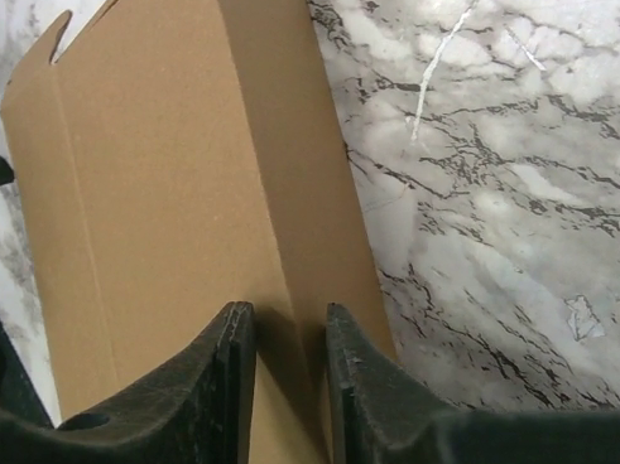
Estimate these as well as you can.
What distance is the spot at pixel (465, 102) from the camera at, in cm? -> 16 centimeters
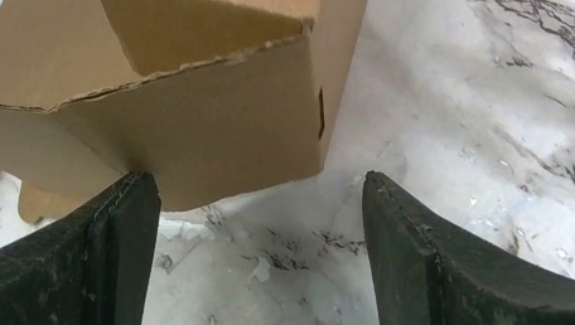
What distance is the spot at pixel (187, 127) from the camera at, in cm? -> 13 centimeters
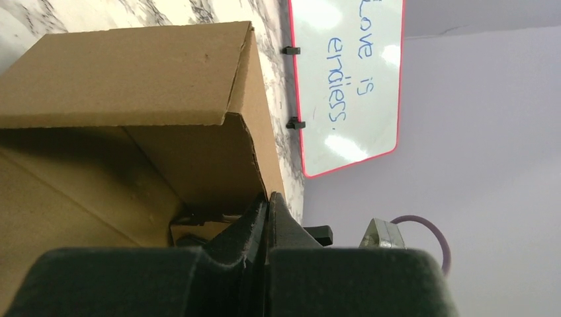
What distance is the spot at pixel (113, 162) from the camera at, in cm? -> 16 centimeters
